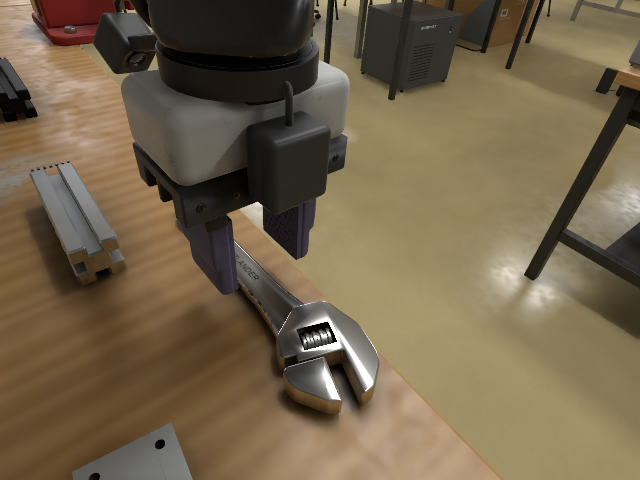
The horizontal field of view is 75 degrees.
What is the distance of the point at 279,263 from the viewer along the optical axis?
302 millimetres

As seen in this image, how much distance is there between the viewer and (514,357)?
128.9cm

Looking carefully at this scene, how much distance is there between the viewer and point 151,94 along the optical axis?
0.544 ft

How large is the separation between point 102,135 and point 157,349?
28.3 cm

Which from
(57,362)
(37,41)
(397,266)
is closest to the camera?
(57,362)

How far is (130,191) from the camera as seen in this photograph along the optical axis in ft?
1.17

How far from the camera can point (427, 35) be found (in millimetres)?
2737

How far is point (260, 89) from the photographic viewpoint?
16.2cm

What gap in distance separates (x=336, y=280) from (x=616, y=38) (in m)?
4.99

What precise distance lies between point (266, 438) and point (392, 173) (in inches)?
77.03

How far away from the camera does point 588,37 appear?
450.3 centimetres

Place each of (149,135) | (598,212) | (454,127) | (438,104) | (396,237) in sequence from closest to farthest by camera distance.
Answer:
(149,135) → (396,237) → (598,212) → (454,127) → (438,104)

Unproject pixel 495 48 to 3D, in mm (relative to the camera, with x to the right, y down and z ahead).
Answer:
(1650, -1800, 3931)

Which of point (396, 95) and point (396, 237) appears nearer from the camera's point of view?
point (396, 237)

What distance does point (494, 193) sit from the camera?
2.00 m

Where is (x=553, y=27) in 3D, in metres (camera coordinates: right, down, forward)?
(2.656, -2.417, 4.756)

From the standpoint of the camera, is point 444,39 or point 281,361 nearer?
point 281,361

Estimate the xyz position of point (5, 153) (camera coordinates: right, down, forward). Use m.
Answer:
(-0.293, -0.081, 0.390)

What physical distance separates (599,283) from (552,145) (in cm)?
116.4

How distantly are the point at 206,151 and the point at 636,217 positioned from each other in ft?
7.57

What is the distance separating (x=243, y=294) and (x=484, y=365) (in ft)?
3.85

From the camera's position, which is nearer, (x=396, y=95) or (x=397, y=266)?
(x=397, y=266)

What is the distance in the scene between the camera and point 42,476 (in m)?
0.19
